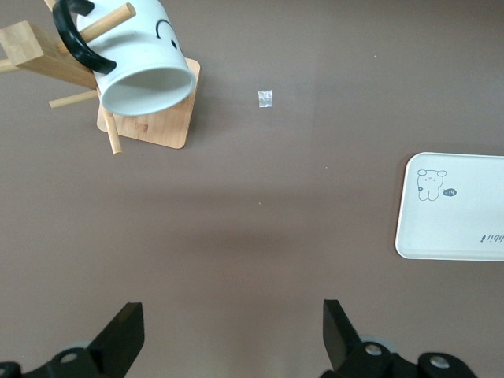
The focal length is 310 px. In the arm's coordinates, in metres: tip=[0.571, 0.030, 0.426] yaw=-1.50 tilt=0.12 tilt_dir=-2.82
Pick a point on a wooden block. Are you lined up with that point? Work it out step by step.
Wooden block: at (30, 47)
Where the gripper would land: (242, 179)
Offset right in the picture ≈ -0.150 m
Offset up in the picture ≈ 0.158 m
Picture right, in the arm's axes = (cos(yaw), sin(yaw)) = (cos(-1.50), sin(-1.50)) = (0.071, -0.997)
Picture up, in the arm's axes = (-sin(yaw), cos(yaw)) = (0.997, 0.071)
Move = offset right * picture right + offset up * picture up = -0.150 * (0.071, -0.997) + 0.158 * (0.997, 0.071) = (0.147, 0.161) m
Goal = tip + move = (0.571, 0.030) + (0.147, 0.161) = (0.718, 0.191) m
Length of the move = sqrt(0.147^2 + 0.161^2) = 0.218 m
Lined up (within 0.02 m)? 0.218 >= 0.02, so no
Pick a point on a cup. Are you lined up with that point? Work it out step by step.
Cup: at (120, 59)
Where the gripper would land: (242, 179)
Offset right in the picture ≈ -0.100 m
Offset up in the picture ≈ 0.156 m
Picture right, in the arm's axes = (cos(yaw), sin(yaw)) = (cos(-1.50), sin(-1.50)) = (0.071, -0.997)
Picture up, in the arm's axes = (-sin(yaw), cos(yaw)) = (0.997, 0.071)
Move = offset right * picture right + offset up * picture up = -0.100 * (0.071, -0.997) + 0.156 * (0.997, 0.071) = (0.148, 0.111) m
Goal = tip + move = (0.571, 0.030) + (0.148, 0.111) = (0.719, 0.141) m
Length of the move = sqrt(0.148^2 + 0.111^2) = 0.185 m
Lined up (within 0.02 m)? 0.185 >= 0.02, so no
